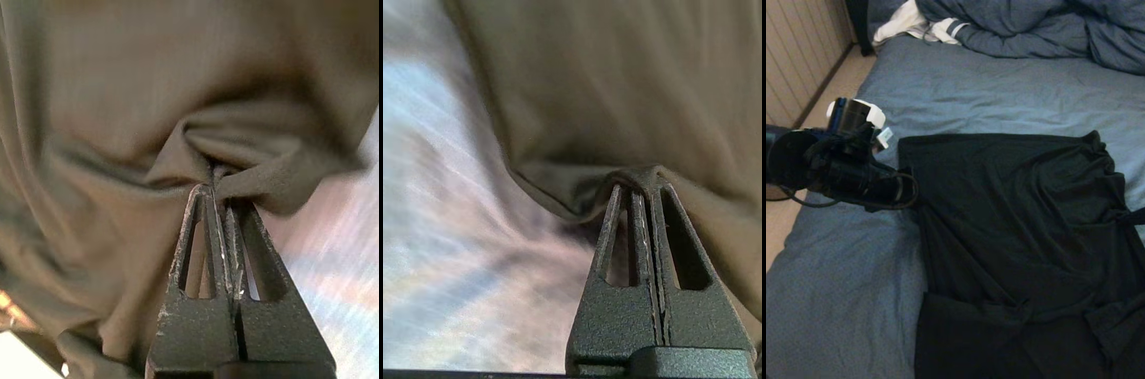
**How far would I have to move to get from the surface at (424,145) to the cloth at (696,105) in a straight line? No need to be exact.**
The surface at (424,145) and the cloth at (696,105) are 0.11m apart.

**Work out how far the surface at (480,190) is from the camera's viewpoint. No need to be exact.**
The photo places the surface at (480,190) at a depth of 0.14m.

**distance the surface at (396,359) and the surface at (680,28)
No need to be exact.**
Measured in 3D, the distance from the surface at (396,359) to the surface at (680,28) is 0.18m.

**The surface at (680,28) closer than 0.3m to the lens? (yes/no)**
Yes.

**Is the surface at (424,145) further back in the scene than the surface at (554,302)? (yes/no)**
No.

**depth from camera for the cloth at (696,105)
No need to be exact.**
The cloth at (696,105) has a depth from the camera of 0.15m.

